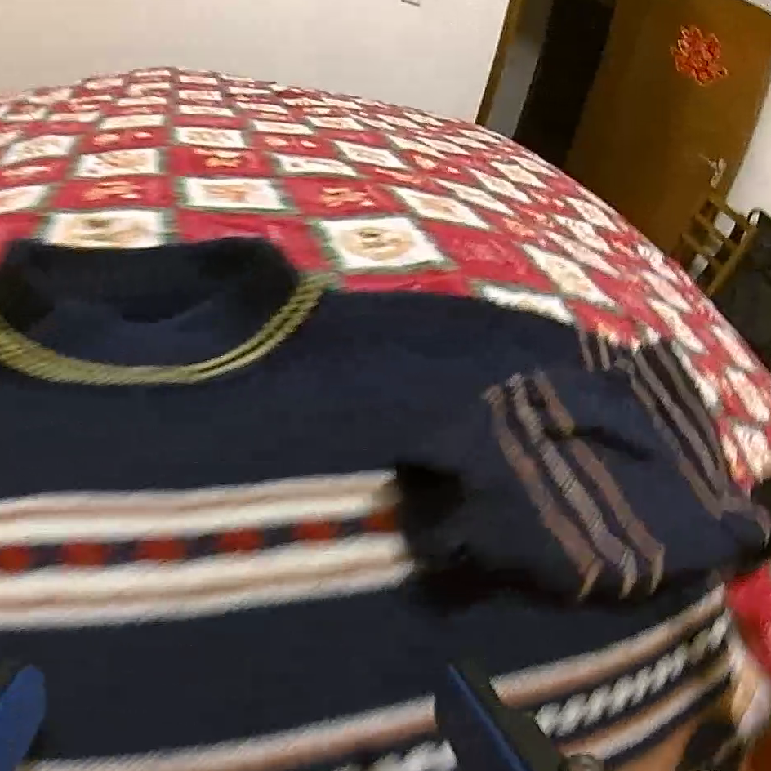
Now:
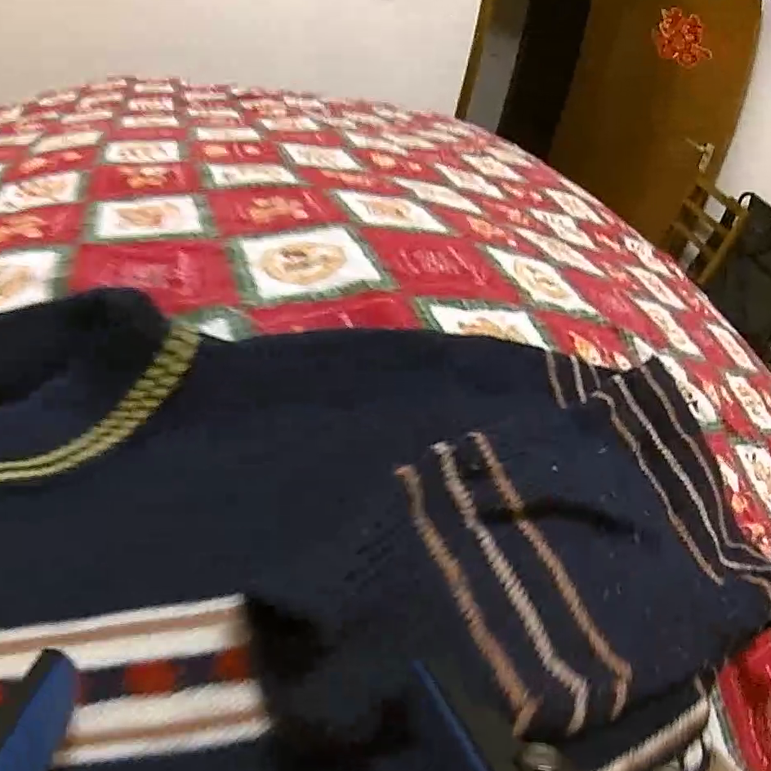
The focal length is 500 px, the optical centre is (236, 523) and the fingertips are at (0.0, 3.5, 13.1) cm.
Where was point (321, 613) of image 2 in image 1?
[463, 469]
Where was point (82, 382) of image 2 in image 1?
[224, 309]
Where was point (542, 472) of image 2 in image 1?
[587, 409]
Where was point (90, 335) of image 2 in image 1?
[236, 271]
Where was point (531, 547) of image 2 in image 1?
[585, 457]
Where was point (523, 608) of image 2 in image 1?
[581, 500]
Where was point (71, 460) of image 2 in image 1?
[220, 368]
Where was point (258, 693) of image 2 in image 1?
[404, 542]
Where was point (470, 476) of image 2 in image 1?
[536, 403]
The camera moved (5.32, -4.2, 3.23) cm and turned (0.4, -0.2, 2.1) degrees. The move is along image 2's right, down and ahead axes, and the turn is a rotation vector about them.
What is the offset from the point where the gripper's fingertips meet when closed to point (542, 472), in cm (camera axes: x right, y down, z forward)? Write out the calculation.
In image 1: (587, 409)
Lens distortion: too large to triangulate
Depth ~ 16.8 cm
Right of the camera ~ 11.9 cm
Down from the camera ~ -2.0 cm
From the fingertips = (right, down, depth) - fingertips = (11.9, -2.0, 16.8) - (0.0, 3.5, 13.1) = (11.9, -5.5, 3.7) cm
Would the fingertips close on that exact spot? no
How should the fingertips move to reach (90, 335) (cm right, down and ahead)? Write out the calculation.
In image 1: (236, 271)
Lens distortion: too large to triangulate
Depth ~ 18.9 cm
Right of the camera ~ -6.0 cm
Down from the camera ~ -7.7 cm
From the fingertips = (right, down, depth) - fingertips = (-6.0, -7.7, 18.9) - (0.0, 3.5, 13.1) = (-6.0, -11.2, 5.8) cm
Would the fingertips close on that exact spot? no
